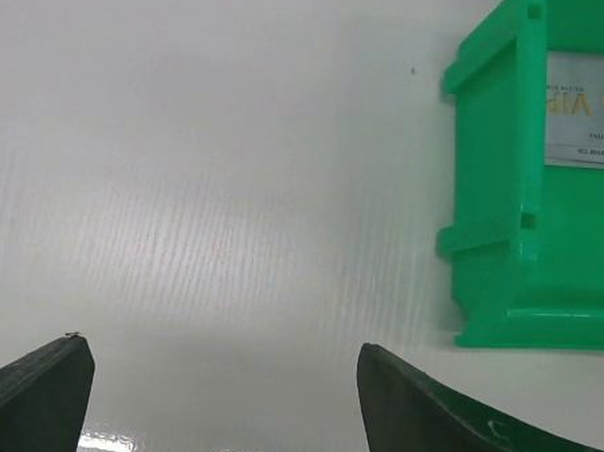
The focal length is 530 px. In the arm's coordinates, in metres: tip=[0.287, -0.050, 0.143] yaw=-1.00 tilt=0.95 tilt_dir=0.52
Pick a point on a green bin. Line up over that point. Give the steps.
Green bin: pixel (552, 247)
Where the gripper would land: (214, 337)
Offset right in the image ≈ 0.189 m
Offset up in the image ≈ 0.051 m
Image right, in the arm's axes = (cos(yaw), sin(yaw)) = (cos(-1.00), sin(-1.00)) = (0.540, -0.841)
Image up, in the arm's axes = (-sin(yaw), cos(yaw)) = (0.841, 0.540)
Move = offset right × image right + offset up × image up = 0.189 × (0.540, -0.841) + 0.051 × (0.841, 0.540) = (0.145, -0.131) m
Target = tip + move = (0.287, -0.050) + (0.145, -0.131) = (0.432, -0.181) m
Length of the move = √(0.145² + (-0.131)²) = 0.195 m
Already lined up (within 0.02 m)? 0.195 ≥ 0.02, so no
